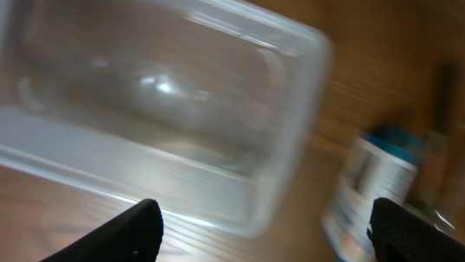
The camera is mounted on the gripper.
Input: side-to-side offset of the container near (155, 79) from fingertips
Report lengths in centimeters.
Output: 12.3 cm left
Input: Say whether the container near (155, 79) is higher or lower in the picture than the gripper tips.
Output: higher
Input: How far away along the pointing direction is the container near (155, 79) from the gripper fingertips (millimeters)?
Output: 237 mm
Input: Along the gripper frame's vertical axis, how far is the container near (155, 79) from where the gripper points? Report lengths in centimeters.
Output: 2.1 cm down
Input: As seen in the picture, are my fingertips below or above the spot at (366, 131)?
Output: below
